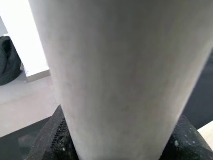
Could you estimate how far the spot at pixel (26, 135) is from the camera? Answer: 230 mm.
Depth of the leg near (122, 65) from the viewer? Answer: 39 mm.
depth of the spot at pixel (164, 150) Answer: 64 mm.
